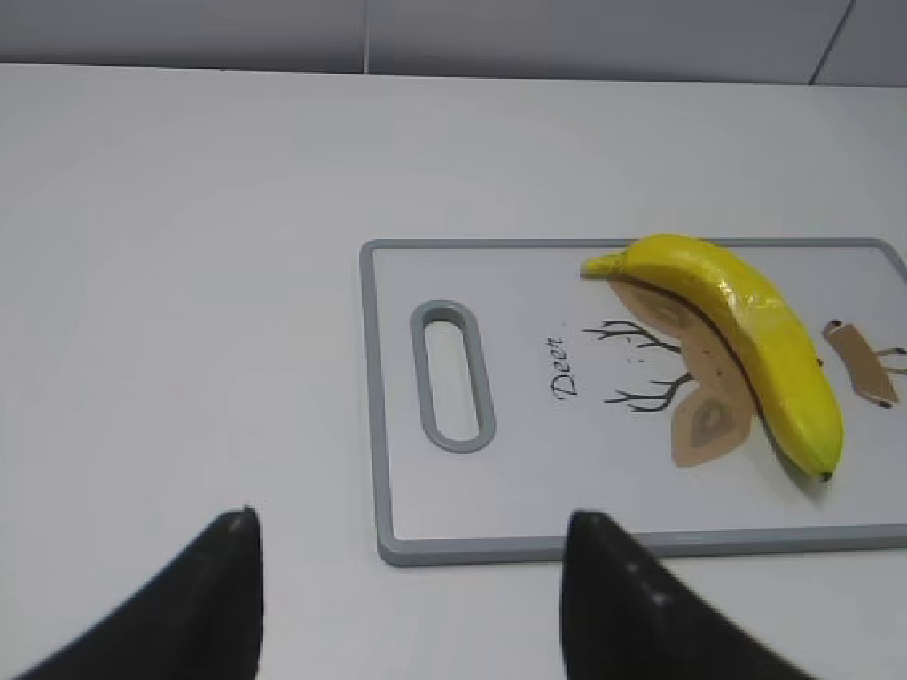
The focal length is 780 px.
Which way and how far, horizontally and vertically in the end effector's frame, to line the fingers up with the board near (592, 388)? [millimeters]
Aligning the claw with the board near (592, 388) in the gripper's frame takes 106 mm to the right and 98 mm down.
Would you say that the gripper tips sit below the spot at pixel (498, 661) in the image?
No.
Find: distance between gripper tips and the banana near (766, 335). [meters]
Estimated at 0.379 m.
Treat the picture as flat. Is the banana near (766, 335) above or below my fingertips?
In the picture, the banana near (766, 335) is above the fingertips.
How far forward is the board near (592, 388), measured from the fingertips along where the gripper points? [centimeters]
Around 31.0 cm to go.
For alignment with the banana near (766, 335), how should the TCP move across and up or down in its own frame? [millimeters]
Go 200 mm to the right and 68 mm down.
